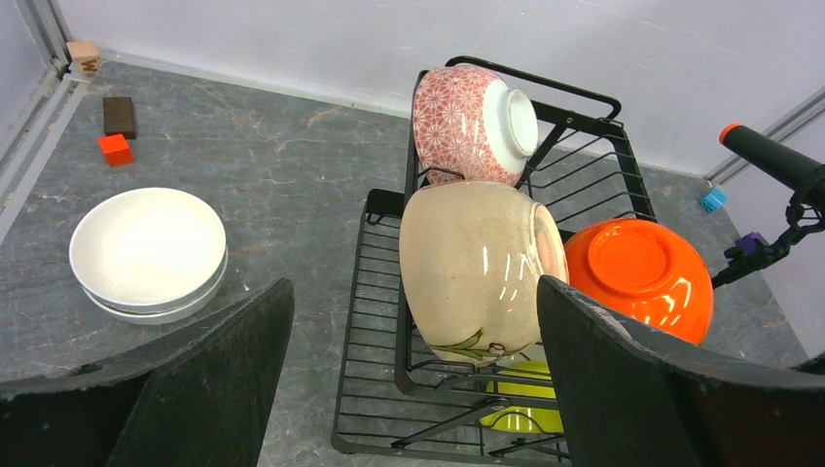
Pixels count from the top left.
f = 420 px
The fingertips would draw even with the white bowl seen at (147, 245) after a forward move of 15.2 centimetres.
The forward offset of the lime green bowl seen at (517, 418) from the gripper's fingertips along the gripper's pointing direction is 5.1 centimetres.
I need to move sideways to line up with the white bowl seen at (147, 245), and the move is 24.2 centimetres to the left.
